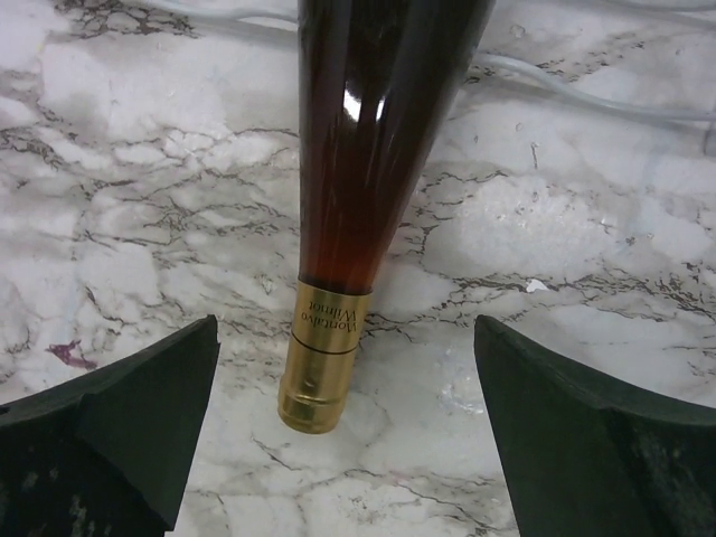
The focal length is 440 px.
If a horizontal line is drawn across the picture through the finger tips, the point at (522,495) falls below it.
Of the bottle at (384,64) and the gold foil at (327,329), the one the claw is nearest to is the gold foil.
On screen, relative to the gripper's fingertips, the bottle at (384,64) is higher.
